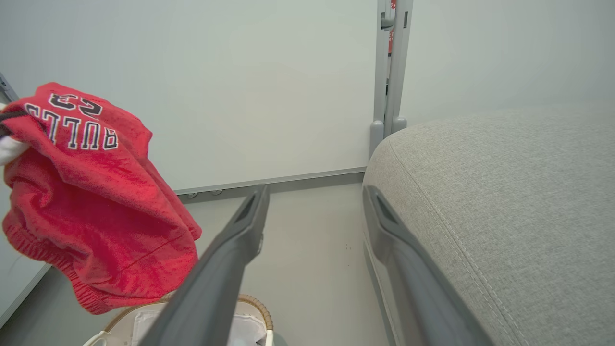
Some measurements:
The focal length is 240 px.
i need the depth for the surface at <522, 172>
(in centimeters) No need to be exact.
26 cm
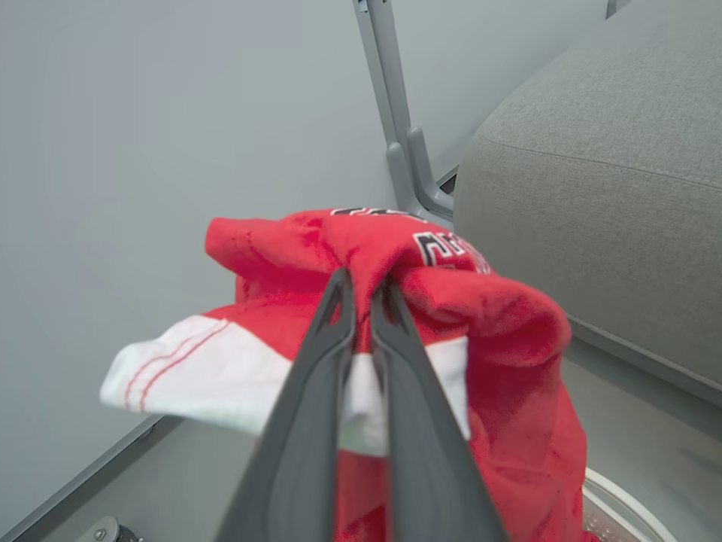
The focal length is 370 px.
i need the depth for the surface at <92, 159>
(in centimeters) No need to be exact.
41 cm
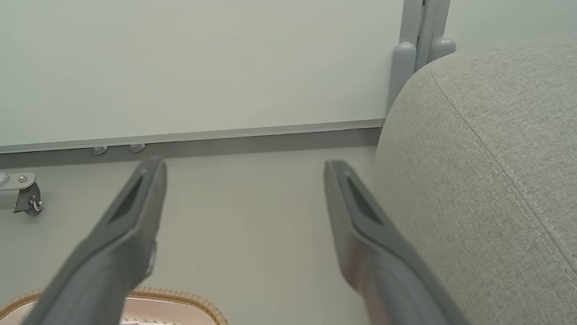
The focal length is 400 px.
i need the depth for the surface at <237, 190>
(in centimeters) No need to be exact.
78 cm
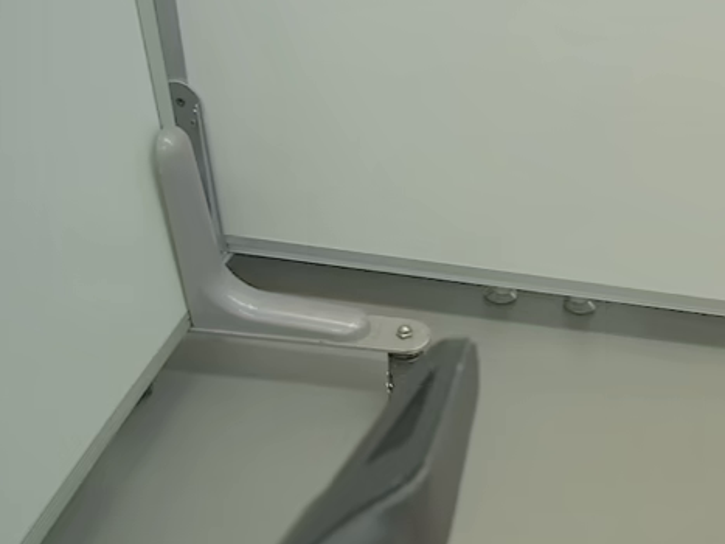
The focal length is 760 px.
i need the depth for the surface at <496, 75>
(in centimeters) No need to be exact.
68 cm
